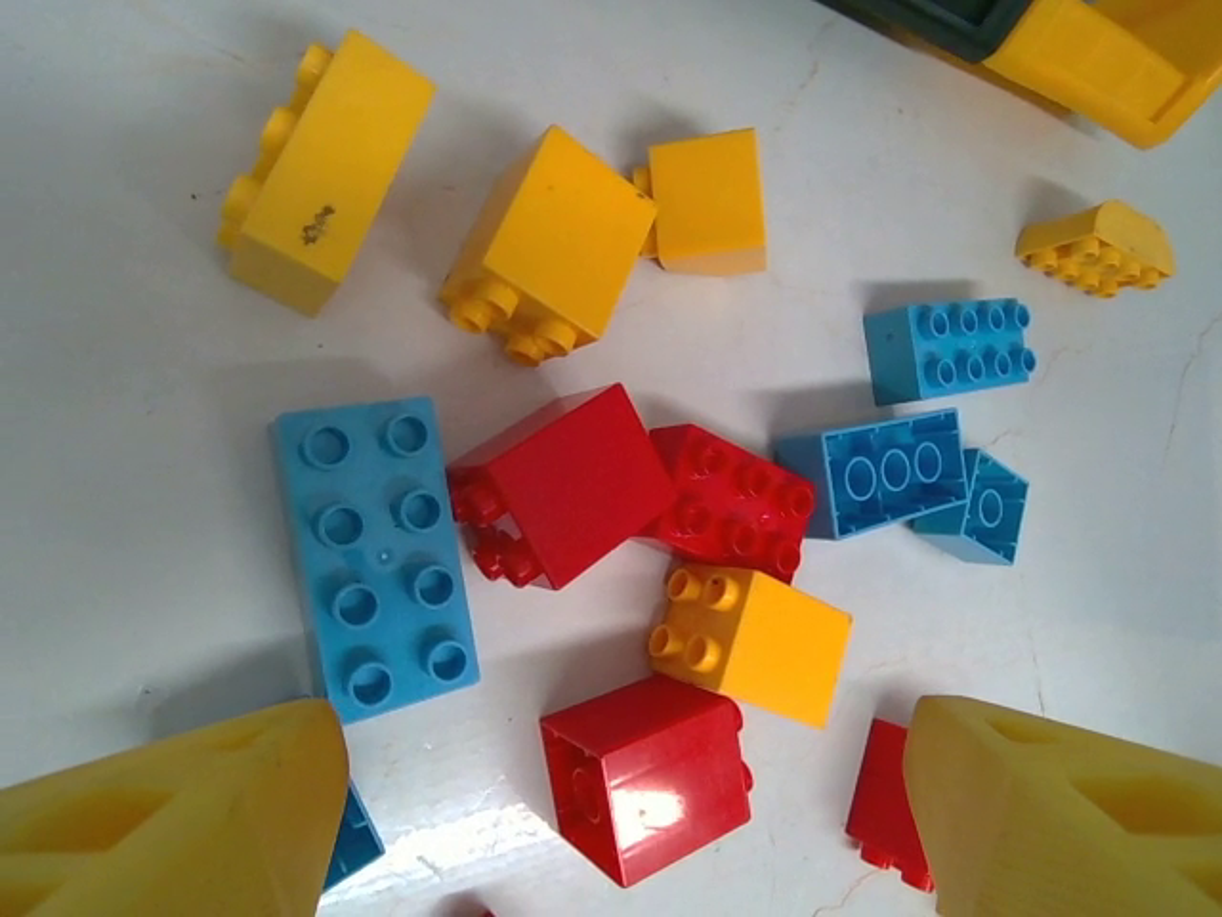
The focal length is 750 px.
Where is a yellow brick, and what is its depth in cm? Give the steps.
Position in the image: (298, 214)
Edges: (258, 287), (386, 52)
Size in the image = sqrt((386 - 258)^2 + (287 - 52)^2) = 268 px
Actual size: about 5.3 cm
Depth = focal length * actual size / size in the image = 750 * 5.3 / 268 = 14.8 cm
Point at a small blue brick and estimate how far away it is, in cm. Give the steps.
Position in the image: (363, 469)
Edges: (350, 408), (403, 705)
Size in the image = sqrt((403 - 350)^2 + (705 - 408)^2) = 302 px
Actual size: about 6.2 cm
Depth = focal length * actual size / size in the image = 750 * 6.2 / 302 = 15.4 cm
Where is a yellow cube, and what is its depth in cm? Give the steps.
Position in the image: (545, 262)
Edges: (506, 339), (599, 161)
Size in the image = sqrt((599 - 506)^2 + (339 - 161)^2) = 201 px
Actual size: about 4.7 cm
Depth = focal length * actual size / size in the image = 750 * 4.7 / 201 = 17.5 cm
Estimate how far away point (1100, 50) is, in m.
0.271
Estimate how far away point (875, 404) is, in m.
0.260
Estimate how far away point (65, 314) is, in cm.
14.4
